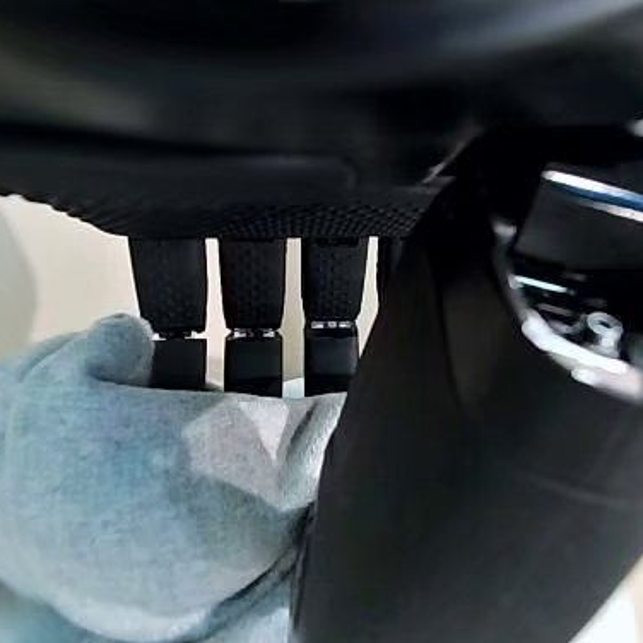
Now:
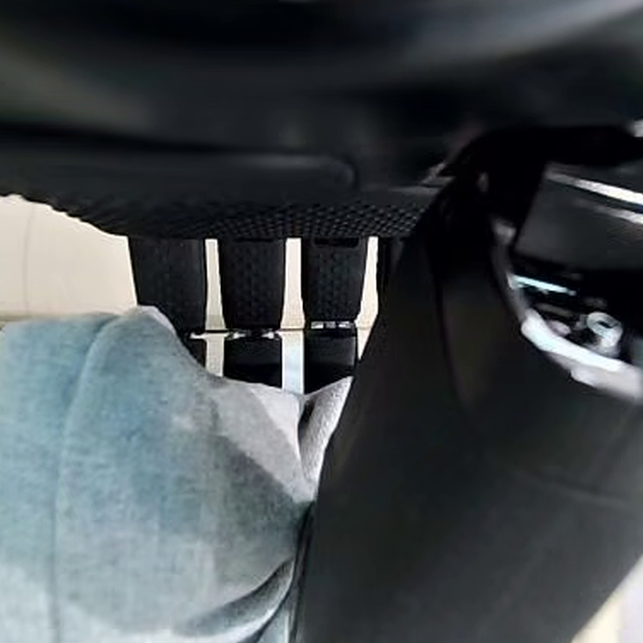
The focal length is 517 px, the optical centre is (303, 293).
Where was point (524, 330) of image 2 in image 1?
on the gripper
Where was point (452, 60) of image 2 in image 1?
on the gripper
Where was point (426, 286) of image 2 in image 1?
on the gripper
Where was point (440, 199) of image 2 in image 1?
on the gripper
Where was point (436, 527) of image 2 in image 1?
on the gripper
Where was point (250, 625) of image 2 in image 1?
out of view
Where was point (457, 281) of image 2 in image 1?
on the gripper
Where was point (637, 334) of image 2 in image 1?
on the gripper
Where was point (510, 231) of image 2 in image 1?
on the gripper
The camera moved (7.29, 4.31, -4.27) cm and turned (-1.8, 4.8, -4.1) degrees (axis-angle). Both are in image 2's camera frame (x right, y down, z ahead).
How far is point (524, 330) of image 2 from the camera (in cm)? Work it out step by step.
In image 1: it moves with the camera, so can't triangulate
Depth by eye ≈ 5.0 cm
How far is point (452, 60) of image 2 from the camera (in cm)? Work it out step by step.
In image 1: it moves with the camera, so can't triangulate
Depth by eye ≈ 4.7 cm
